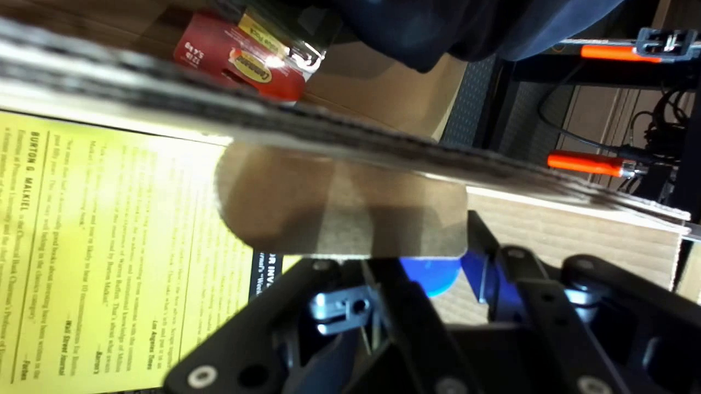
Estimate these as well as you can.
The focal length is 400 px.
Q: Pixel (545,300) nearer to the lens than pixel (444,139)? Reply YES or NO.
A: YES
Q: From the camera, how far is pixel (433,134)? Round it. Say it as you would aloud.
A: fifty-one centimetres
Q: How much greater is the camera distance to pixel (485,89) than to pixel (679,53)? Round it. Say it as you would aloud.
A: ninety-seven centimetres
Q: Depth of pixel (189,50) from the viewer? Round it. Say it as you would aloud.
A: twenty-seven centimetres
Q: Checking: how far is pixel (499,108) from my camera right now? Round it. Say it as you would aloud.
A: one hundred thirty-two centimetres
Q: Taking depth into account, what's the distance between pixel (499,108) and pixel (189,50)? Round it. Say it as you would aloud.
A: one hundred twenty-two centimetres
